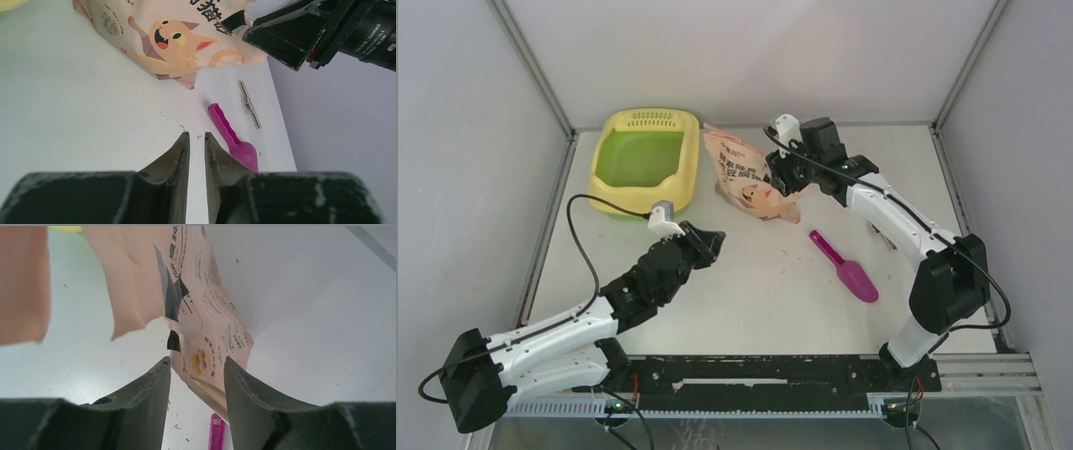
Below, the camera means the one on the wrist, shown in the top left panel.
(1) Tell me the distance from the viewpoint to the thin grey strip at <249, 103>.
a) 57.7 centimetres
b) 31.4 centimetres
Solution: a)
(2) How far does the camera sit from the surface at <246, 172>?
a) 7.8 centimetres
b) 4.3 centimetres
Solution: a)
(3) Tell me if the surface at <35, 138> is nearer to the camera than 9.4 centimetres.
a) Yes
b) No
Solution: b)
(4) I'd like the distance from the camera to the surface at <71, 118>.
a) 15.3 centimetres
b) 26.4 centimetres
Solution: b)
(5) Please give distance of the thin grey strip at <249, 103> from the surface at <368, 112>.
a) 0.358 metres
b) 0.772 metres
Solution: a)
